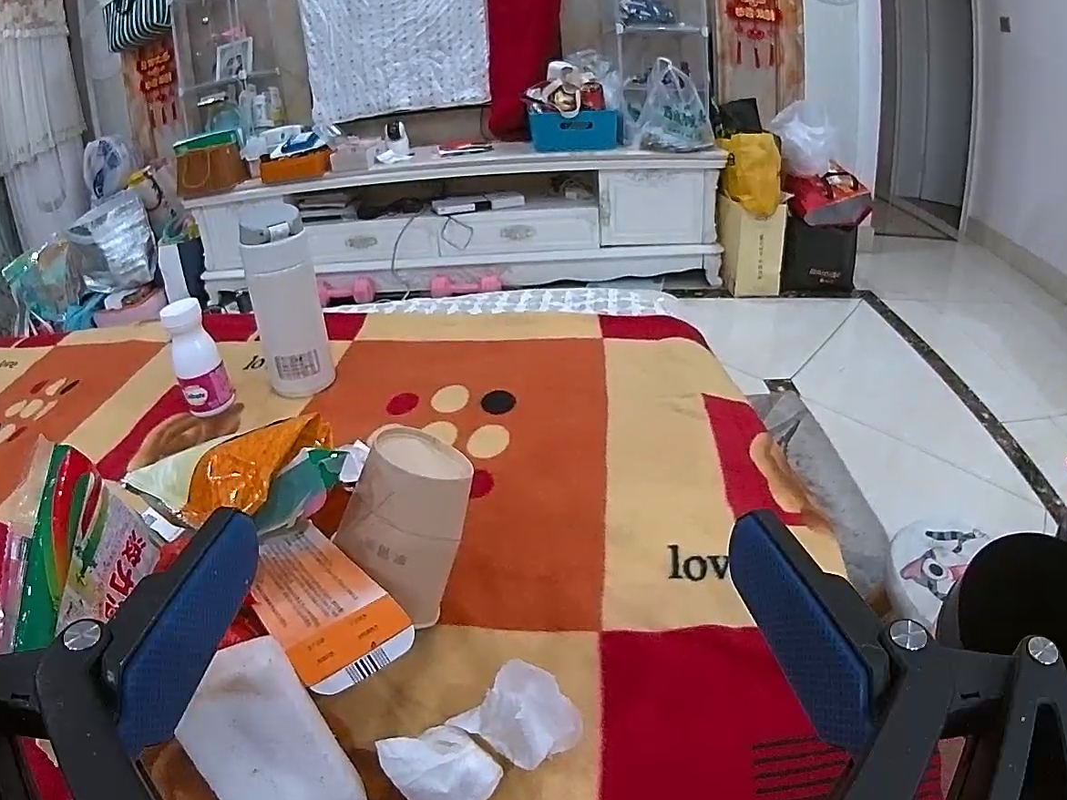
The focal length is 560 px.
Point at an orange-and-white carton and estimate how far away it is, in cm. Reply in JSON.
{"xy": [335, 610], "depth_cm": 22.8}
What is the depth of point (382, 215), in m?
1.921
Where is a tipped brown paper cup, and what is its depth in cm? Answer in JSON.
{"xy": [408, 519], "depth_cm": 26.4}
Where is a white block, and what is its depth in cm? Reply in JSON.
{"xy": [271, 747], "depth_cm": 17.2}
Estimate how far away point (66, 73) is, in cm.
183.8
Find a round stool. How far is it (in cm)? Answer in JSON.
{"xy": [937, 556], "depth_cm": 58.7}
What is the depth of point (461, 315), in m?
0.630
